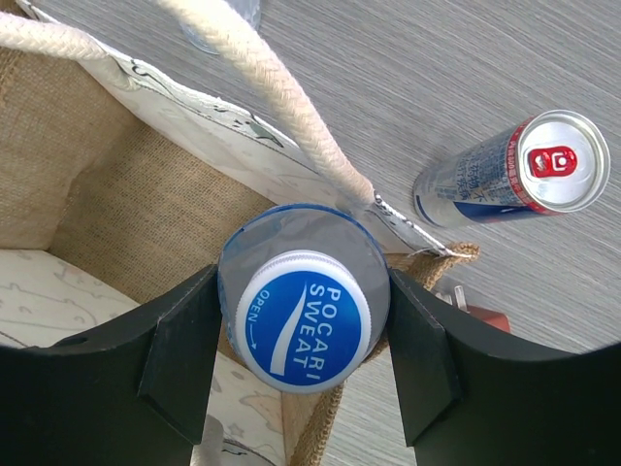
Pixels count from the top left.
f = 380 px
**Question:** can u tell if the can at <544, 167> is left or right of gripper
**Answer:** For the can at <544, 167>, it's right.

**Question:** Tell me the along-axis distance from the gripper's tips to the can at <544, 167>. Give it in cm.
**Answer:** Roughly 6.1 centimetres.

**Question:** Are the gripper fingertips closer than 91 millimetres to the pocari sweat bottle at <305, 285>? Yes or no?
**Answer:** Yes

